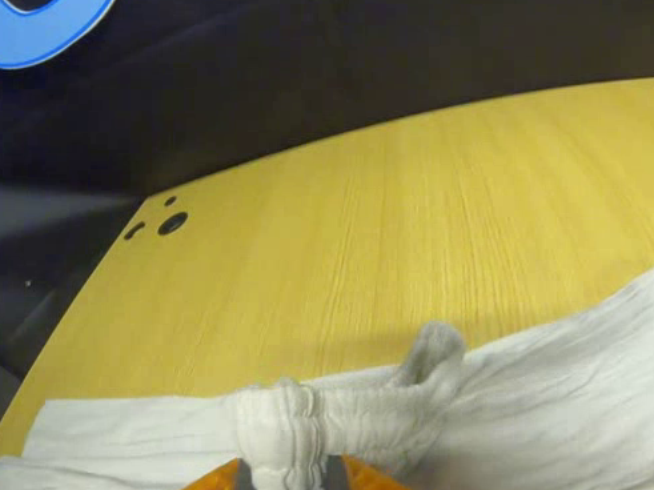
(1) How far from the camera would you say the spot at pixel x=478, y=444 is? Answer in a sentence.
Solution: In camera coordinates, the spot at pixel x=478, y=444 has a depth of 162 mm.
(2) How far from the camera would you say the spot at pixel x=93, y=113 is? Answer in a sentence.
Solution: In camera coordinates, the spot at pixel x=93, y=113 has a depth of 448 mm.
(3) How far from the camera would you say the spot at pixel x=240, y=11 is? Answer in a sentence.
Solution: In camera coordinates, the spot at pixel x=240, y=11 has a depth of 361 mm.
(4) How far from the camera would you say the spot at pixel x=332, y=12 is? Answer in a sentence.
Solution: In camera coordinates, the spot at pixel x=332, y=12 has a depth of 356 mm.
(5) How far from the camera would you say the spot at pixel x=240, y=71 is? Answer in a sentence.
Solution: In camera coordinates, the spot at pixel x=240, y=71 has a depth of 420 mm.
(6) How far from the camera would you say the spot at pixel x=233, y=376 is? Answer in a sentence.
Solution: In camera coordinates, the spot at pixel x=233, y=376 has a depth of 295 mm.
